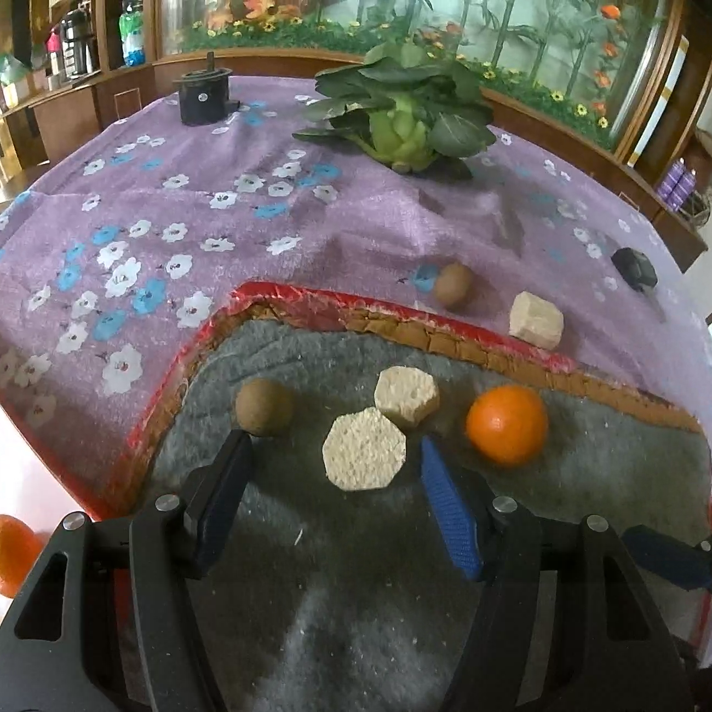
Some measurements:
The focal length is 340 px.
Prompt: Suppose the bright orange mandarin at pixel (507, 421) gets nudged to the right in the picture; would it end up more centred?
Response: no

Prompt: If the bright orange mandarin at pixel (507, 421) and the round brown walnut-like fruit at pixel (263, 404) swapped places, would the bright orange mandarin at pixel (507, 421) end up farther left in the picture?
Response: yes

